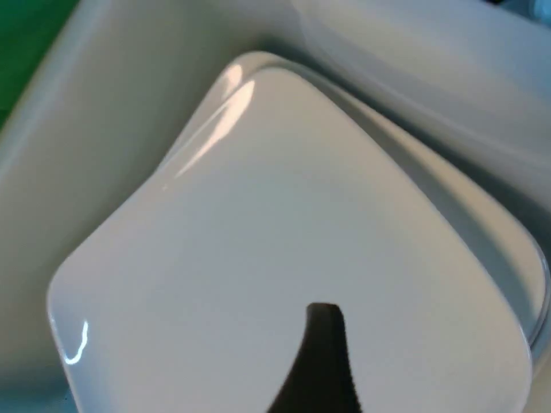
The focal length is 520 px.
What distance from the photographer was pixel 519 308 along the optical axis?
0.684 feet

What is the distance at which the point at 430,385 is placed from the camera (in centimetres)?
22.4

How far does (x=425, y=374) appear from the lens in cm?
22.6

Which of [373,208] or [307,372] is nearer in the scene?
[307,372]

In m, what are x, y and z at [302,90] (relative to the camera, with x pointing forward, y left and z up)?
(0.285, -0.015, 0.064)

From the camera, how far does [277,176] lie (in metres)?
0.293

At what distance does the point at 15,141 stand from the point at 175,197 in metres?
0.096

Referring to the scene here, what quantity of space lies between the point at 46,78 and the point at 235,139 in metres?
0.110

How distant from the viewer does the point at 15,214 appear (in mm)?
317

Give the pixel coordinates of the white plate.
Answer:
(243, 229)

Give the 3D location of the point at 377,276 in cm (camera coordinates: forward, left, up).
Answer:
(25.0, -4.9, -3.4)

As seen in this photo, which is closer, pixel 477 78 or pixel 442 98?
pixel 477 78

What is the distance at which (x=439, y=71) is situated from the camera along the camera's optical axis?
7.34 inches

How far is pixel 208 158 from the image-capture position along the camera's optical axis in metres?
0.319

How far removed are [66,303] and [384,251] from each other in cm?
21.5

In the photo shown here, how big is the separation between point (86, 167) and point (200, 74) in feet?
0.309

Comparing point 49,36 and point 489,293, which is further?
point 49,36

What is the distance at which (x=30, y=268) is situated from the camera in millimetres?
345
